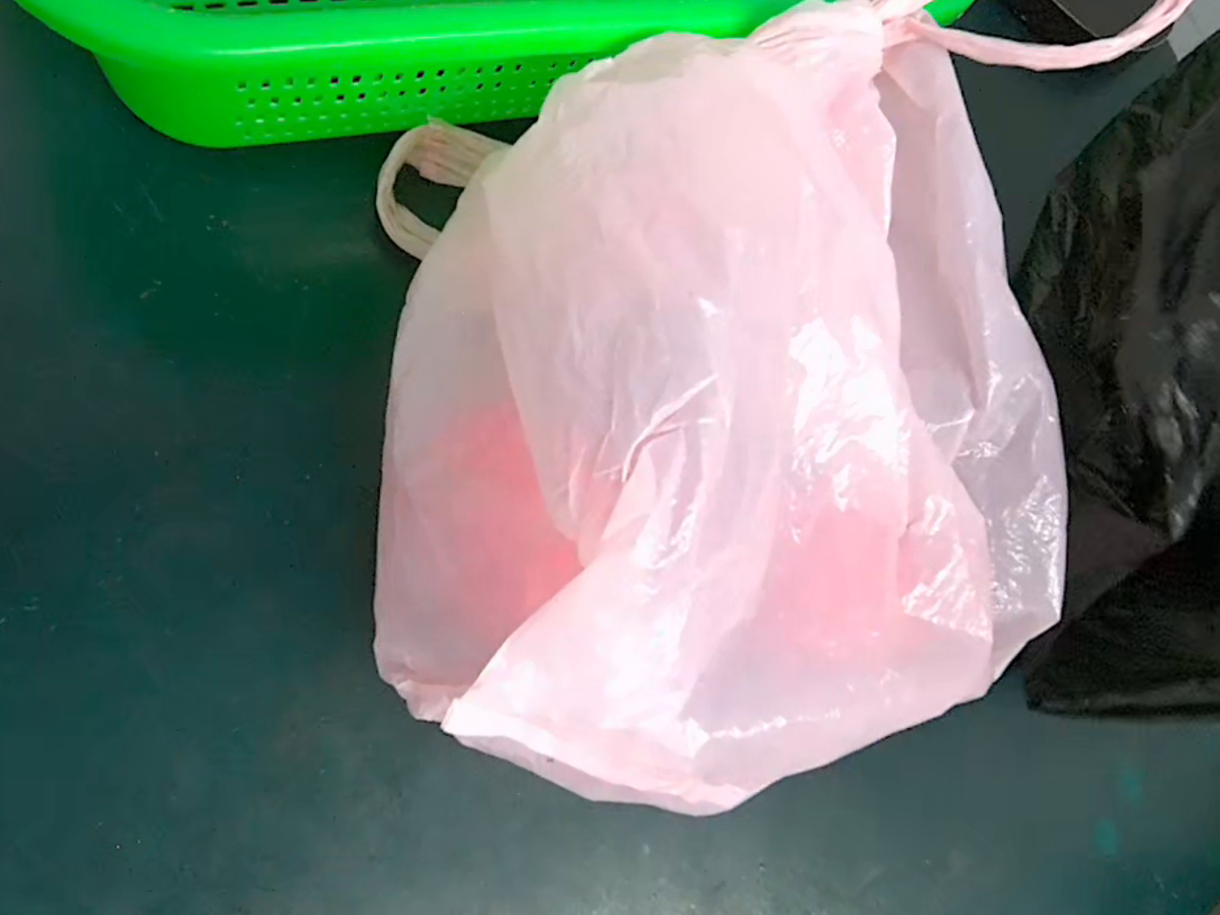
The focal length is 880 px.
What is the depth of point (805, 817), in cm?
34.7
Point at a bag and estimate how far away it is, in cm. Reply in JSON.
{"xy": [722, 485], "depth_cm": 21.5}
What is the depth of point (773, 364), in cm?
22.7
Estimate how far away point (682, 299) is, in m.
0.214
